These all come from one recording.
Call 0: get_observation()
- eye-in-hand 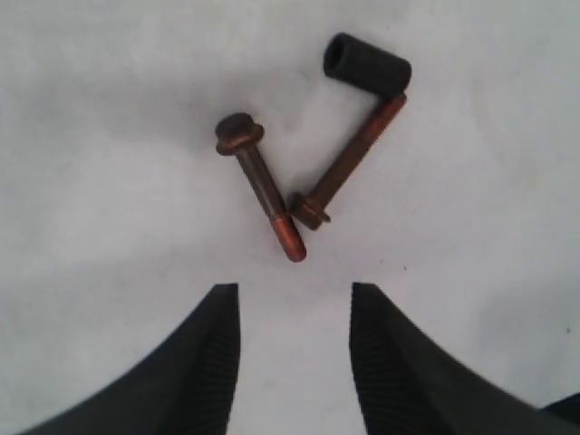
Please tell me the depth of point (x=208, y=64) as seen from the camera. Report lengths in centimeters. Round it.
17 centimeters from the camera.

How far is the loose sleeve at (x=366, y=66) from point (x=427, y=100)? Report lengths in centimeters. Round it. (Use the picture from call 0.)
5 centimeters

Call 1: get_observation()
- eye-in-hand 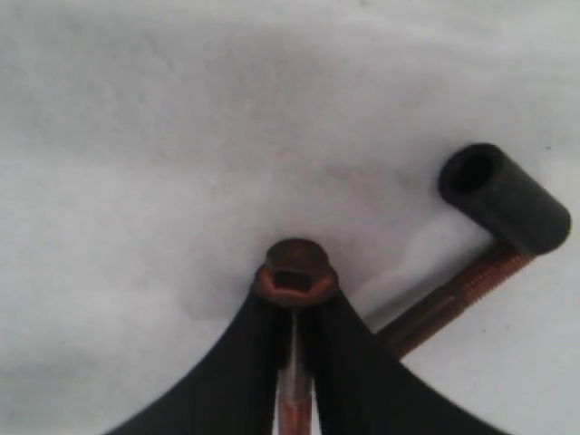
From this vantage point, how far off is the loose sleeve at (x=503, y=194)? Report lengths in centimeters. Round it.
10 centimeters from the camera.

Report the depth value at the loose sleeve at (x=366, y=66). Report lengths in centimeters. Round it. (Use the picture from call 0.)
Around 17 centimeters.

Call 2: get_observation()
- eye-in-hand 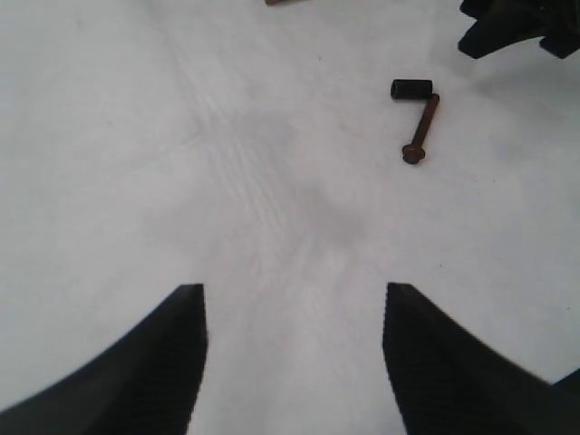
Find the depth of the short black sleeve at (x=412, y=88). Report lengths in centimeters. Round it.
It's about 40 centimeters away.

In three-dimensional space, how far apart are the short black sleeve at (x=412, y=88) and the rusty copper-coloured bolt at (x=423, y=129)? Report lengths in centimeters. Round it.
My estimate is 4 centimeters.

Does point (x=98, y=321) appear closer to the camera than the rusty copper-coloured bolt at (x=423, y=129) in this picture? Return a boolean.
True

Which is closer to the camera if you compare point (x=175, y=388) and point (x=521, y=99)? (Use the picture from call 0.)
Looks like point (x=175, y=388).

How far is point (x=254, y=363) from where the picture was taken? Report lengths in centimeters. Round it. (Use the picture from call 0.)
Point (x=254, y=363) sits about 22 centimeters away.

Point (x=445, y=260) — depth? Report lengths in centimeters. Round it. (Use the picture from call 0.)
25 centimeters from the camera.

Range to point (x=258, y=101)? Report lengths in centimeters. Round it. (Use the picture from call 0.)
About 18 centimeters from the camera.

